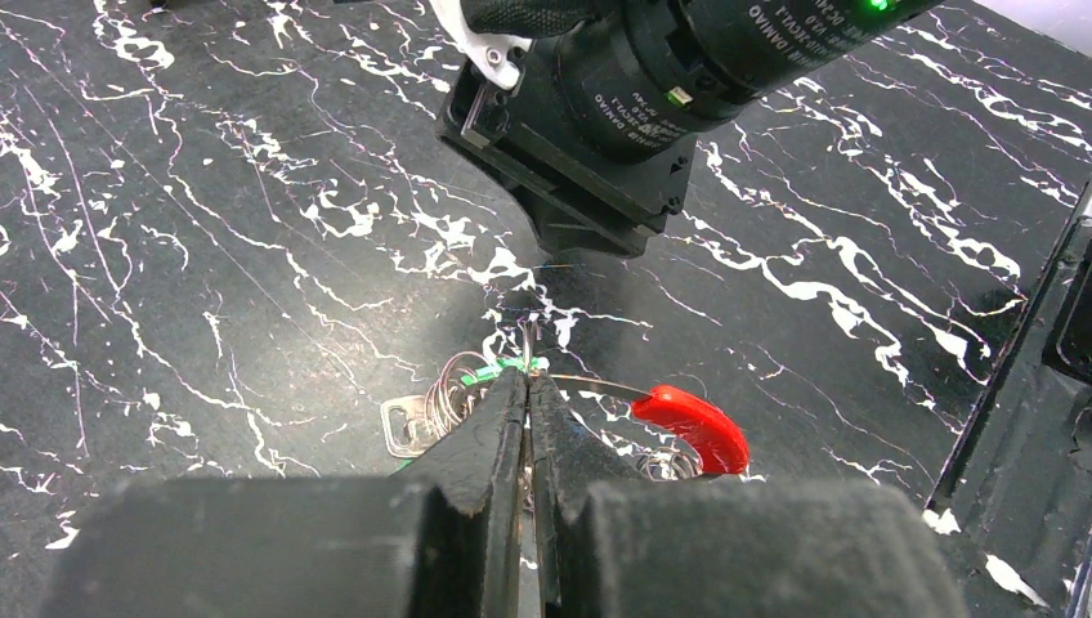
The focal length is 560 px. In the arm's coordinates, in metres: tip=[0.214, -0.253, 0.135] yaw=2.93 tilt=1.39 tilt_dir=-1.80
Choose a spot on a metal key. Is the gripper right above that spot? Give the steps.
Metal key: pixel (411, 421)
Spot straight below the gripper: (502, 483)
Gap right in the picture ≈ -0.045 m
Gap up in the picture ≈ 0.026 m
Picture right, in the arm's axes = (cos(yaw), sin(yaw)) = (cos(2.93), sin(2.93)) = (-0.978, 0.210)
Picture up, in the arm's axes = (-sin(yaw), cos(yaw)) = (-0.210, -0.978)
Move = gap right * picture right + gap up * picture up = -0.045 * (-0.978, 0.210) + 0.026 * (-0.210, -0.978) = (0.039, -0.035) m
New position = tip + move = (0.214, -0.253) + (0.039, -0.035) = (0.253, -0.288) m
Length of the move = sqrt(0.039^2 + (-0.035)^2) = 0.052 m
Lined up (within 0.02 m)? 0.052 >= 0.02, so no
